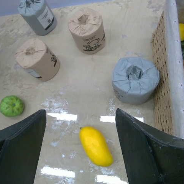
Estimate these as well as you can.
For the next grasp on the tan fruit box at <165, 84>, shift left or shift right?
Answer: right
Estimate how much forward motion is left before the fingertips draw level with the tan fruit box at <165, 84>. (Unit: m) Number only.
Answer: 0.167
